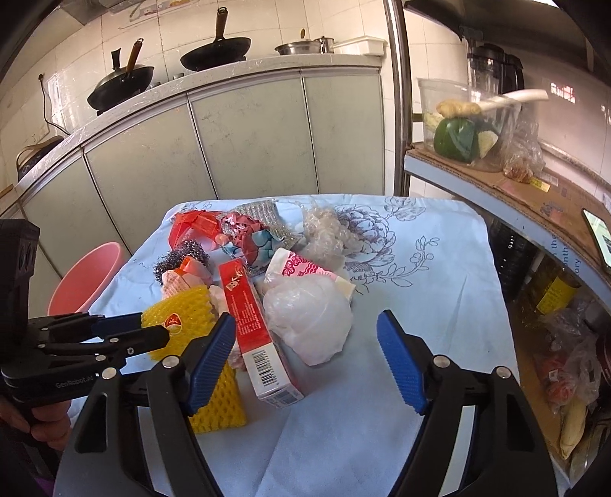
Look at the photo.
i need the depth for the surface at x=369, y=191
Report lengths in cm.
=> Around 109.4 centimeters.
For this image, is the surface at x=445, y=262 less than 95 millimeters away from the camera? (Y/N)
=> N.
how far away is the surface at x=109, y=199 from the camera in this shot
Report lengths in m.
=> Around 0.568 meters.
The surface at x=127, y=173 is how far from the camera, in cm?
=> Around 56.6 centimeters.
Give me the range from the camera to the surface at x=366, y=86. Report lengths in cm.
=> Around 77.2 centimeters.
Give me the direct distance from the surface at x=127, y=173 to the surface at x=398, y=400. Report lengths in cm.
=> Around 85.2 centimeters.
